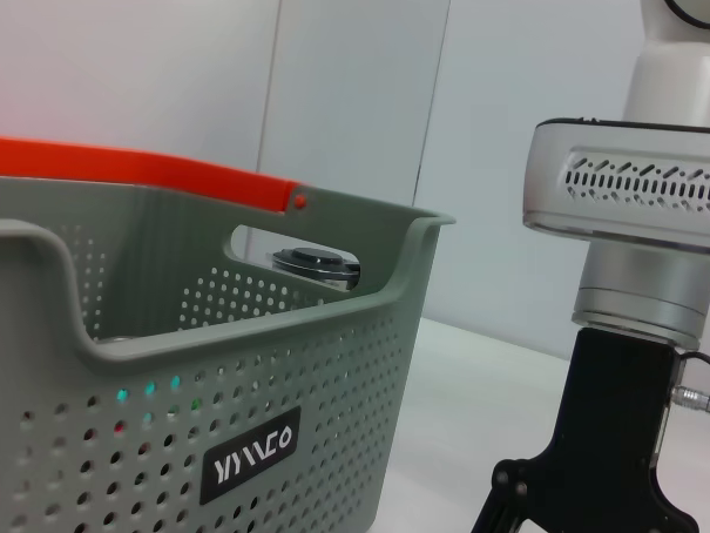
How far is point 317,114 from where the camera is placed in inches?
29.79

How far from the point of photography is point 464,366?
2.641 ft

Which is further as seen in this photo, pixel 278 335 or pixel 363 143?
pixel 363 143

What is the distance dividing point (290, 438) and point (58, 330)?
5.18 inches

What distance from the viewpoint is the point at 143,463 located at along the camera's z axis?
0.228 metres

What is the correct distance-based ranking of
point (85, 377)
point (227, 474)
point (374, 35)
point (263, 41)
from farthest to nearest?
point (374, 35)
point (263, 41)
point (227, 474)
point (85, 377)

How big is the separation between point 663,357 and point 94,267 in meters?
0.368

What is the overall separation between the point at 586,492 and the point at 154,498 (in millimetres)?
172

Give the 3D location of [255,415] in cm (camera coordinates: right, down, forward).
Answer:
(-3.8, 5.6, 27.1)

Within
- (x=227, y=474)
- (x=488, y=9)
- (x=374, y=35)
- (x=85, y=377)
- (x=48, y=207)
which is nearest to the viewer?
(x=85, y=377)

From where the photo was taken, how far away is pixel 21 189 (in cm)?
44.0

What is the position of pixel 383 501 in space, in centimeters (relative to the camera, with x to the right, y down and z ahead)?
(1.8, 15.5, 47.1)

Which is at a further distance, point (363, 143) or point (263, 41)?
point (363, 143)

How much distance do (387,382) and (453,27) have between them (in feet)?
2.373

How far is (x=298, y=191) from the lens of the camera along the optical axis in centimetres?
48.0

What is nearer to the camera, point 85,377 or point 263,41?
point 85,377

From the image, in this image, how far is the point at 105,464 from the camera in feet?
0.706

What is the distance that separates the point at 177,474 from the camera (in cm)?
24.1

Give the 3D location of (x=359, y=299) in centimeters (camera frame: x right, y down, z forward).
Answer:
(0.2, 1.5, 31.7)

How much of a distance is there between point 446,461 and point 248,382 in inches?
12.80

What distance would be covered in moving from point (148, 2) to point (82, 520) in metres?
0.418

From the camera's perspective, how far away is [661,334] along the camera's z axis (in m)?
0.290

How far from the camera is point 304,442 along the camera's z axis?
0.307 meters
